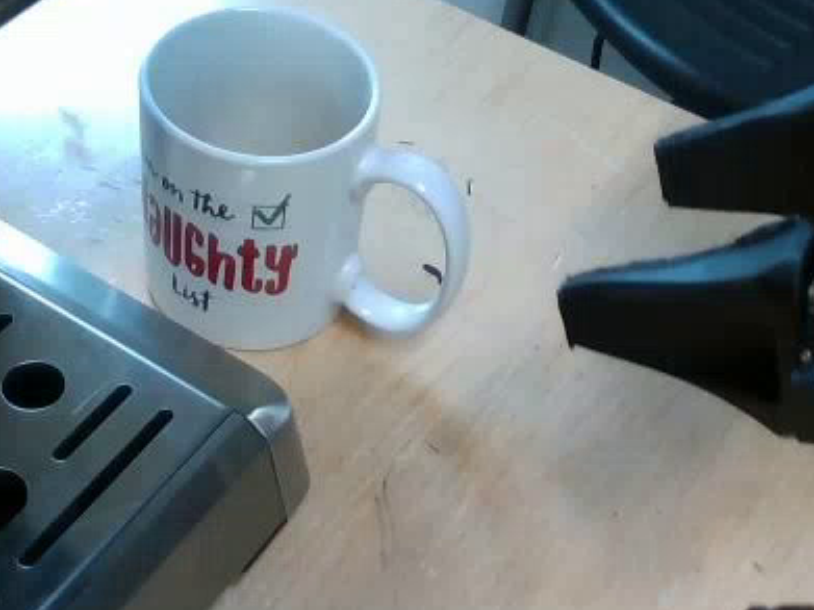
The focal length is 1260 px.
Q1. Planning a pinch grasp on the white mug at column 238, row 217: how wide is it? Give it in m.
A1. around 0.101 meters

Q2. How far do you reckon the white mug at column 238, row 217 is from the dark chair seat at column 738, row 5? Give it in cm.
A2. around 68.4 centimeters

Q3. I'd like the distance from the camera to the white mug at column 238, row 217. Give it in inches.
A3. around 16.3 inches

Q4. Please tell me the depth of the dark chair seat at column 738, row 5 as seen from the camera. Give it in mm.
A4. around 949 millimeters

